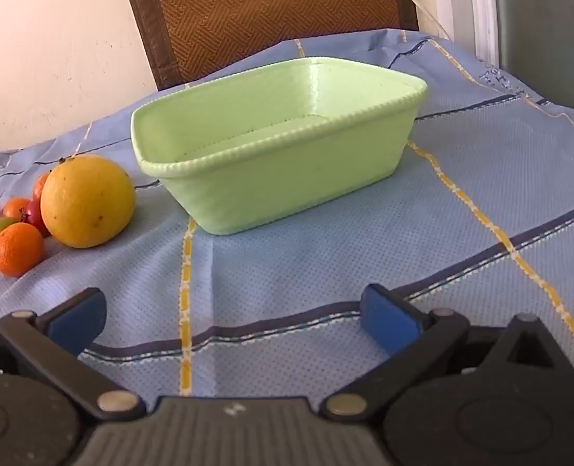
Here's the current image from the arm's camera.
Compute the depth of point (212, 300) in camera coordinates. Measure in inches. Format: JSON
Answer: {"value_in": 6.8}
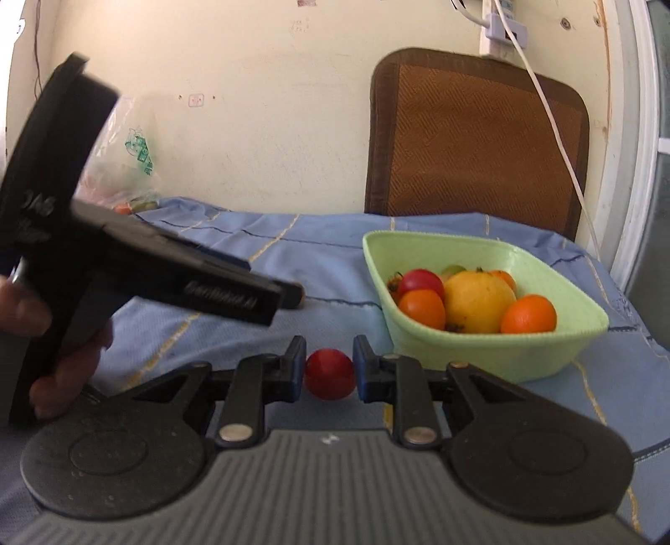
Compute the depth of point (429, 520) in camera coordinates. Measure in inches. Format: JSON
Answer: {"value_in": 1.3}
